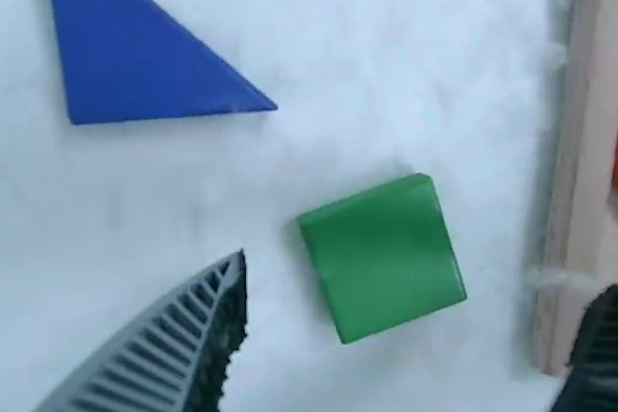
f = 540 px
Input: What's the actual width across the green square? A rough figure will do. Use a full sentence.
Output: The real width of the green square is roughly 36mm.
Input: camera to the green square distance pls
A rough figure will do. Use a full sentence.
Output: The camera sees the green square at a depth of 140mm.
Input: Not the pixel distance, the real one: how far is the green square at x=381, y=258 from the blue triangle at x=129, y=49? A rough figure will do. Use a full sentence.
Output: Taking depth into account, the green square and the blue triangle are 80mm apart.
